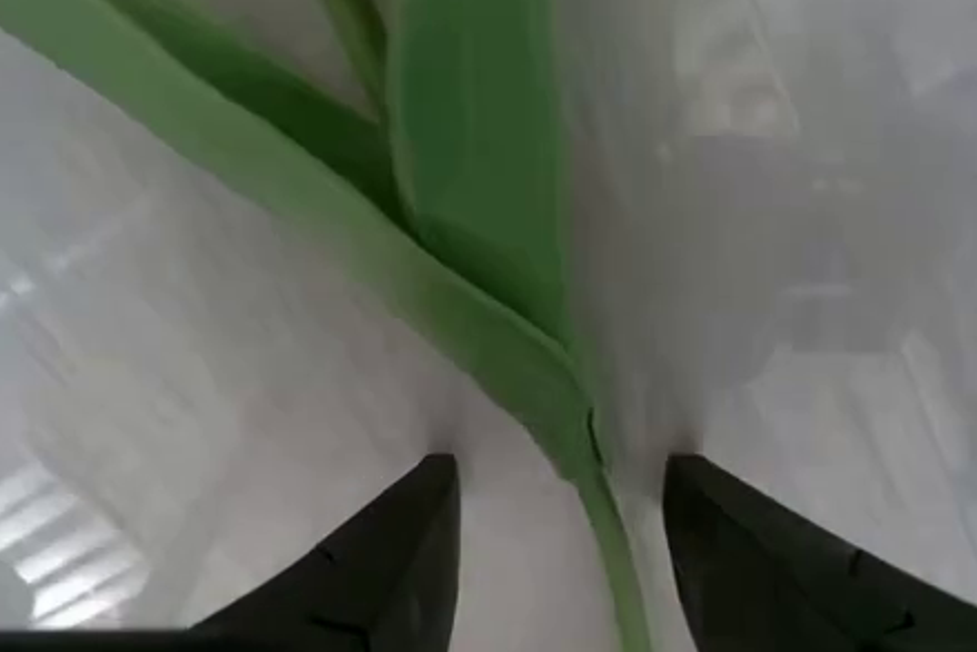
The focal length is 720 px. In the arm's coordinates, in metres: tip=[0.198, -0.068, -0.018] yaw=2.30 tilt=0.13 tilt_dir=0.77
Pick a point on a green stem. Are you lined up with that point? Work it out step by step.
Green stem: at (617, 568)
Where the gripper would land: (571, 490)
Gap right in the picture ≈ 0.007 m
Gap up in the picture ≈ -0.009 m
Picture right, in the arm's axes = (cos(yaw), sin(yaw)) = (cos(2.30), sin(2.30)) = (-0.666, 0.746)
Picture up, in the arm's axes = (-sin(yaw), cos(yaw)) = (-0.746, -0.666)
Move = gap right · picture right + gap up · picture up = 0.007 · (-0.666, 0.746) + (-0.009) · (-0.746, -0.666) = (0.002, 0.011) m
New position = tip + move = (0.198, -0.068) + (0.002, 0.011) = (0.200, -0.057) m
Length of the move = √(0.002² + 0.011²) = 0.011 m
Lined up (within 0.02 m)? 0.011 < 0.02, so yes
